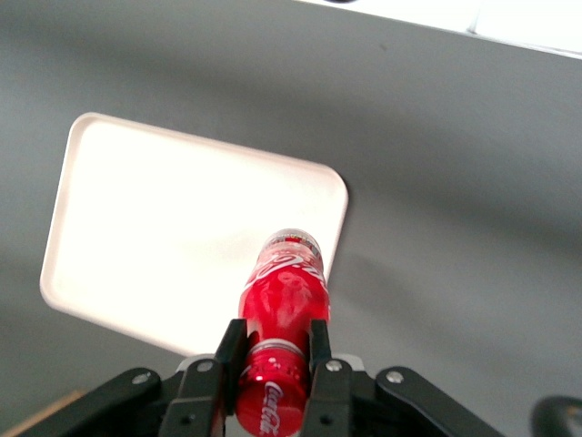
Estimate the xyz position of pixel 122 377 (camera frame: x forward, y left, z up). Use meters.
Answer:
(0.102, 0.051, -0.047)

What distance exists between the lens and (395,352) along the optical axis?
0.403 m

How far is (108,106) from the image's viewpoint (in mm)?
456

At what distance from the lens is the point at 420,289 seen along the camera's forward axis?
1.304 ft

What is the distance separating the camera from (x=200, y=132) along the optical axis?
1.433ft

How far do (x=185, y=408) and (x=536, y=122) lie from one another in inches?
17.27

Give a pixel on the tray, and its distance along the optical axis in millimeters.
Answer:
(164, 237), 446 millimeters

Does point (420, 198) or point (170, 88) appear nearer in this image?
point (420, 198)

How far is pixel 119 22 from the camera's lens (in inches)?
17.82

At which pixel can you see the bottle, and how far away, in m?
[284,299], 0.151 m

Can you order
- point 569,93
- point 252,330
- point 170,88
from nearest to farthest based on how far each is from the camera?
point 252,330 → point 569,93 → point 170,88

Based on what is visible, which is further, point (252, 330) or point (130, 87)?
point (130, 87)

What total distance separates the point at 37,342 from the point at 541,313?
63.6 cm

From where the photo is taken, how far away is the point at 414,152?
397mm

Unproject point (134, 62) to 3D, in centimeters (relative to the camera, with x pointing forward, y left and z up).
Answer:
(45.0, 20.8, 20.3)

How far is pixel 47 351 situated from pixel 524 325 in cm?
60.3

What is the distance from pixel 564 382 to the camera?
0.375 meters

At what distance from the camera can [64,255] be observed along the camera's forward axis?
470mm

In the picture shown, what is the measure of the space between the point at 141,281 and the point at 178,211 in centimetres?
10.5
